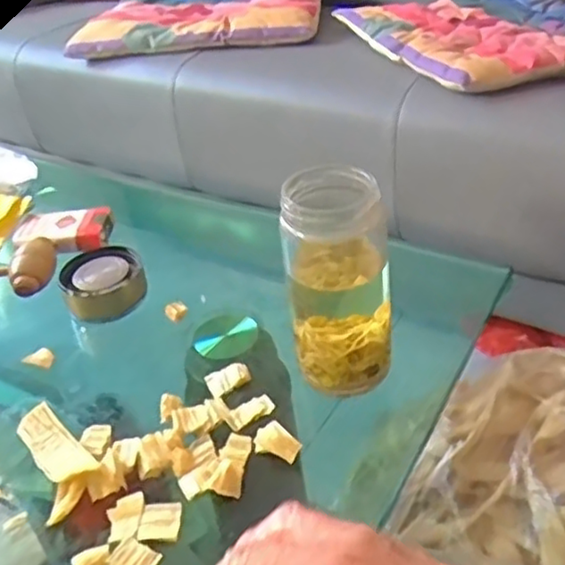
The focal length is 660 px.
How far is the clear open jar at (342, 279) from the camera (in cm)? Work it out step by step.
Endpoints: (328, 165), (351, 395)
Physical size ~ 15.7 cm
Size in pixels = sqrt((351 - 328)**2 + (395 - 165)**2) = 231 px
Distance = focal length * physical size / size in pixels = 660 * 15.7 / 231 = 44.9 cm
